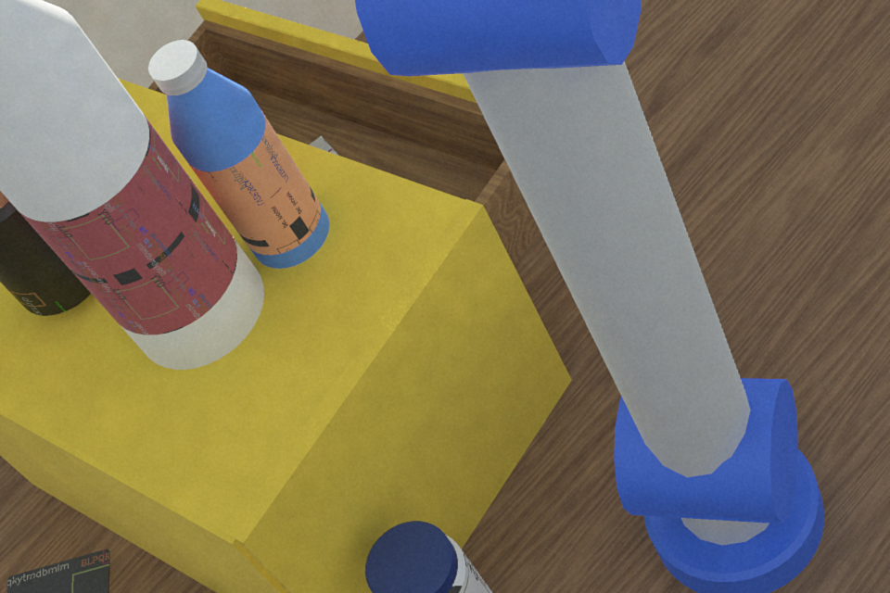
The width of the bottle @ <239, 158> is 52 millimetres.
